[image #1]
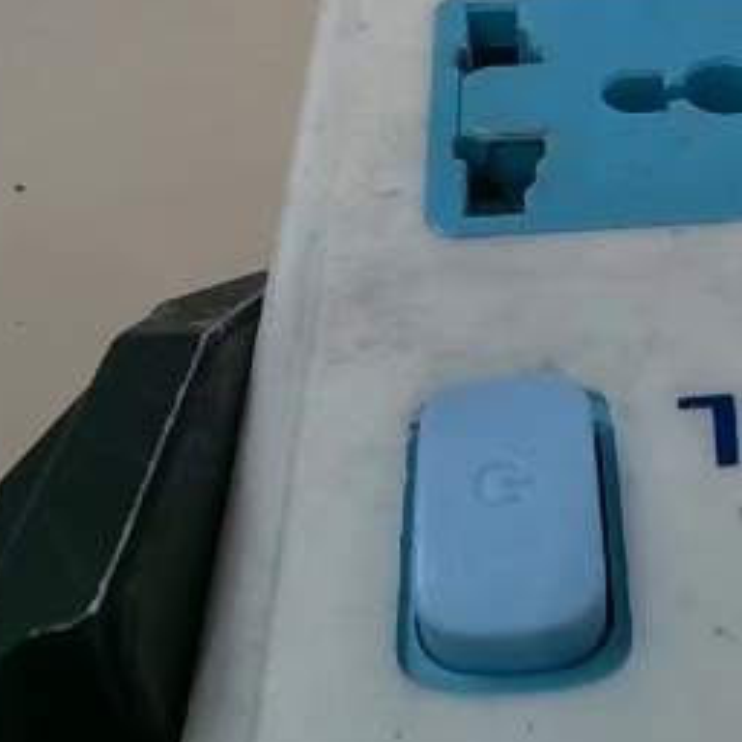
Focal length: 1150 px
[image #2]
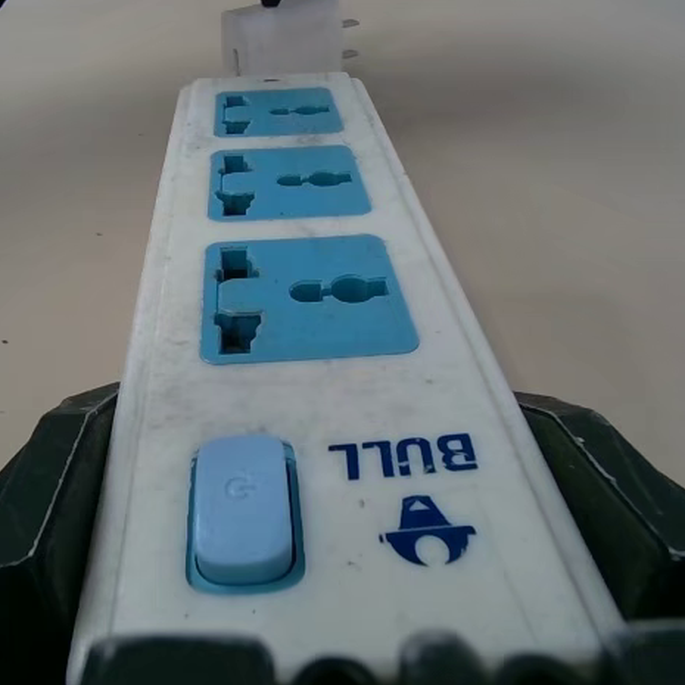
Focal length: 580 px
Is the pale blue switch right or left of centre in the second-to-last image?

Right.

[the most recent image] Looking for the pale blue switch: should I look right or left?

Left.

